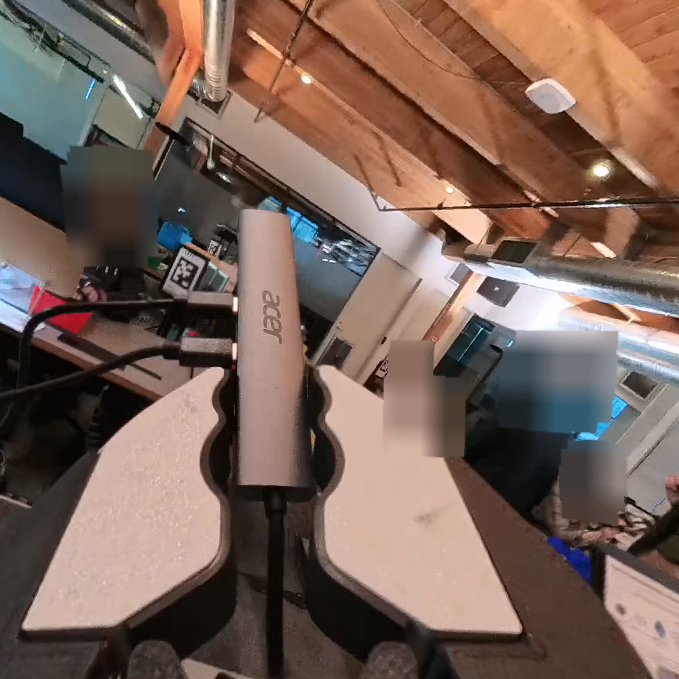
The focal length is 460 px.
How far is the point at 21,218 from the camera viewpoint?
1416 mm

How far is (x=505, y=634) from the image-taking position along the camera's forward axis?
0.203 ft

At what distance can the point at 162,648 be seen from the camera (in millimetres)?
52

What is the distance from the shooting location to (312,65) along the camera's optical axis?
515.0cm

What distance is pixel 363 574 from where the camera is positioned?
0.221 feet

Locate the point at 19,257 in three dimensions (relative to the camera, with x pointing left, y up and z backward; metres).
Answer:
(1.093, 0.266, -1.478)

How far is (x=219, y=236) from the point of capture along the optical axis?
452.8cm

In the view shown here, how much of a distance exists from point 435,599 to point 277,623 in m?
0.06

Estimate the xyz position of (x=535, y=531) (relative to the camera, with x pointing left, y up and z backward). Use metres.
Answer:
(-0.032, -0.033, -0.079)

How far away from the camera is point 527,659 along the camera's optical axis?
0.194ft

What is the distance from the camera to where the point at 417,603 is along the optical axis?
0.06m

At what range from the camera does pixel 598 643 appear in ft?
0.21

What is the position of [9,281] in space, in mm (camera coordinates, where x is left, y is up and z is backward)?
(1329, 221, -1727)
